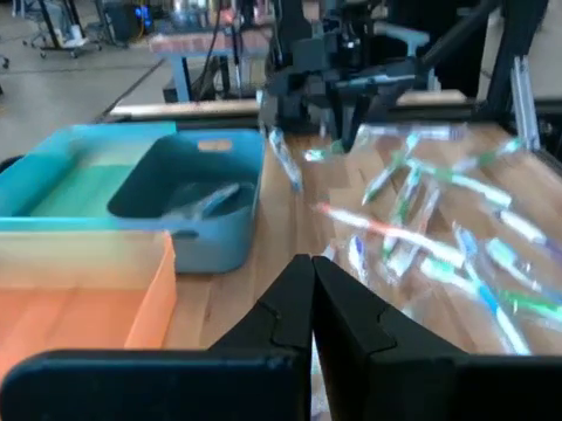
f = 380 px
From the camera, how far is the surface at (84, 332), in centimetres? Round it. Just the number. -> 34
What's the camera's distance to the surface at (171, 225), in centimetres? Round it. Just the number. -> 35
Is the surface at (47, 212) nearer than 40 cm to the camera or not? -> No
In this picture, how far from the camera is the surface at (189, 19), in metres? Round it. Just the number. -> 1.79
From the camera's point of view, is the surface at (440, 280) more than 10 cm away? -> Yes
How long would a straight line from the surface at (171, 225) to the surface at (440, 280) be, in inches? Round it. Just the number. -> 10
